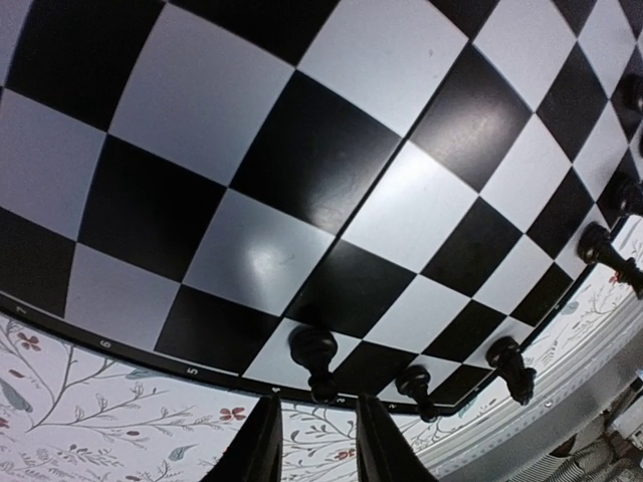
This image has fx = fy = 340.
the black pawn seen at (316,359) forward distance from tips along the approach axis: 1.4 cm
